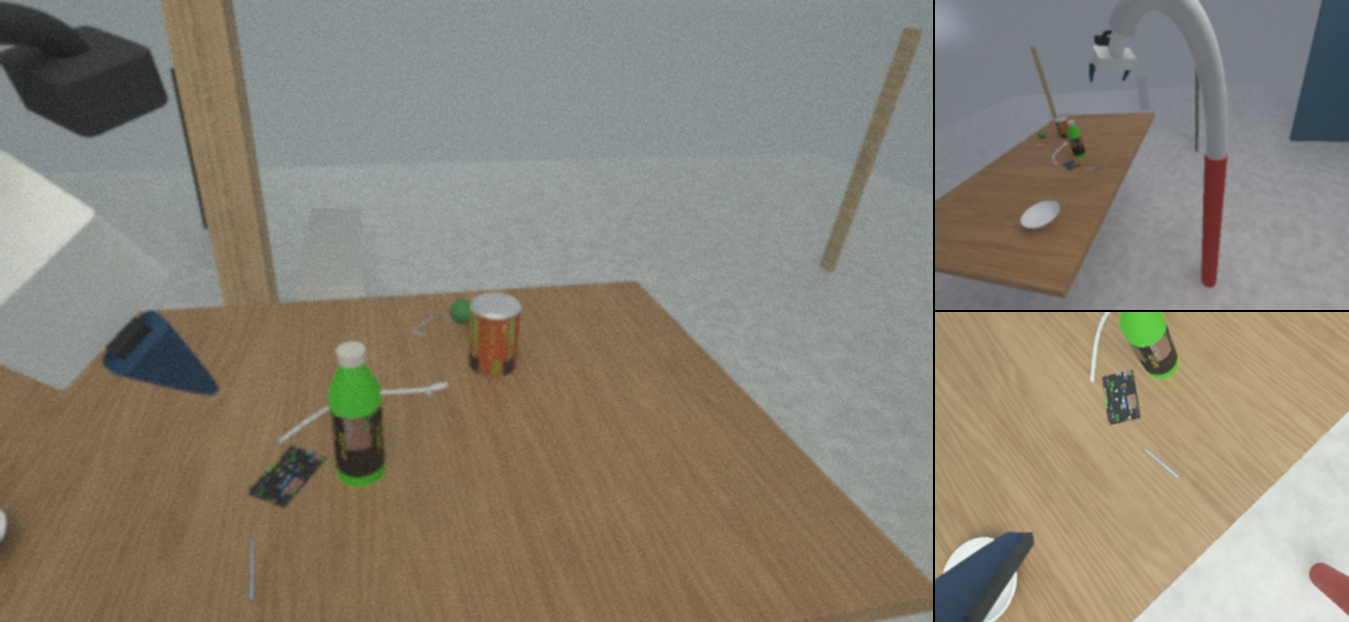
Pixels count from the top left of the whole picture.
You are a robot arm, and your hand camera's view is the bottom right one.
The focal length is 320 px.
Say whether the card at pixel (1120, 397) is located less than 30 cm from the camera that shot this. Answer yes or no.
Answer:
no
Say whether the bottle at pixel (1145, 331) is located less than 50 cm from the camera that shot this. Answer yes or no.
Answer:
yes
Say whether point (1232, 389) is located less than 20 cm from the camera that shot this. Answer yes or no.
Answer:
no
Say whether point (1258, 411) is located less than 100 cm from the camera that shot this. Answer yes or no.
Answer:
yes
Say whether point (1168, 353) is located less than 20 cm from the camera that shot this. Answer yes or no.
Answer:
no
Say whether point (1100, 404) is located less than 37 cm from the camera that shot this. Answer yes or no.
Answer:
no
